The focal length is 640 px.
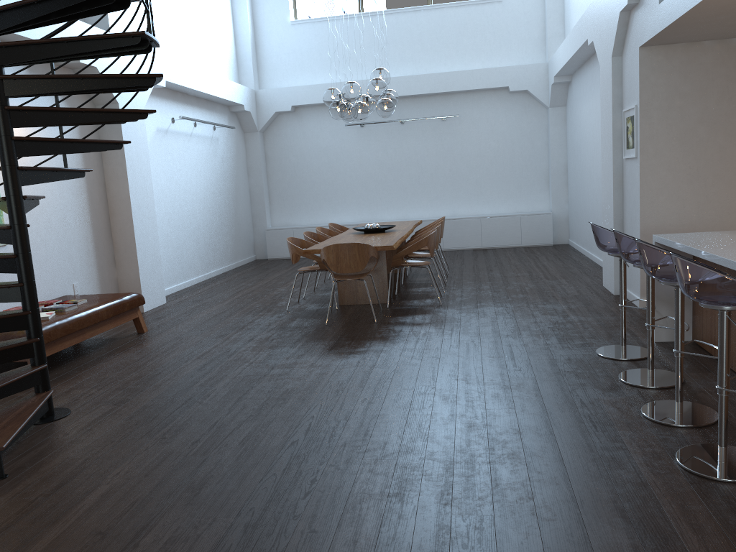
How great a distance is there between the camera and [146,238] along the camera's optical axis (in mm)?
8089

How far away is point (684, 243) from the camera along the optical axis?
14.4 ft

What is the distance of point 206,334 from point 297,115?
7.38m

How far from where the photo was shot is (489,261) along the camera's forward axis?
411 inches

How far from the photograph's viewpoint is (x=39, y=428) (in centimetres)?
410

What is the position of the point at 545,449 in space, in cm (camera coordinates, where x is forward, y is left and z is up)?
(329, -91, -89)

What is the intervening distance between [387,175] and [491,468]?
1003 centimetres

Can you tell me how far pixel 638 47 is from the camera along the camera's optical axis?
237 inches

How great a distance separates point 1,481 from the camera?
11.0 feet

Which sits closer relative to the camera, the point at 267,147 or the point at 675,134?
the point at 675,134

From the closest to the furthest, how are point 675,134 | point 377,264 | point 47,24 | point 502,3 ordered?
point 47,24 < point 675,134 < point 377,264 < point 502,3

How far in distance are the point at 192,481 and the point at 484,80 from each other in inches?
405

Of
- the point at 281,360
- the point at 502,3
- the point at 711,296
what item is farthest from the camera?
the point at 502,3

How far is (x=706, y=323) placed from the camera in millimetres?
4725

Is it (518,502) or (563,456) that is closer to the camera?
(518,502)

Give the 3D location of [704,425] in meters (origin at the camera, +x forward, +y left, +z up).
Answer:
(3.43, -1.81, -0.80)

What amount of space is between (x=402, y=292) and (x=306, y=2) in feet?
24.8

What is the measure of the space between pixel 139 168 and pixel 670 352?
250 inches

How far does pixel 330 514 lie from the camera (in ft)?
9.13

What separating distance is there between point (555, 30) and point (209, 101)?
6321mm

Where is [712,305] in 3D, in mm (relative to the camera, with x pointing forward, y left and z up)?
(2822, -1526, -129)

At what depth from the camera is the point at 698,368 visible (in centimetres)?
440

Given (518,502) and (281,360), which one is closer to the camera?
(518,502)
